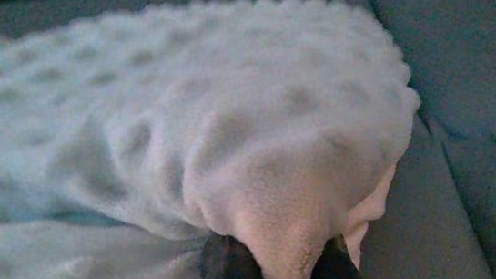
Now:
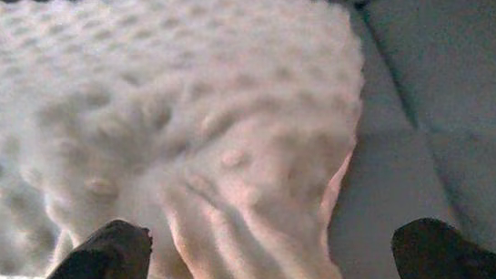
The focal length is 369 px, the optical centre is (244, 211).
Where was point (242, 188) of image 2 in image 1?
moved
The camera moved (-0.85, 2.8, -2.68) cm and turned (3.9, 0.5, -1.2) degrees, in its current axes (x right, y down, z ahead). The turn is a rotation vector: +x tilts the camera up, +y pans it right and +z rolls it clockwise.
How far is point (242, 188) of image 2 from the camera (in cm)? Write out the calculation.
In image 1: it moved, so can't triangulate
Depth ≈ 11.7 cm
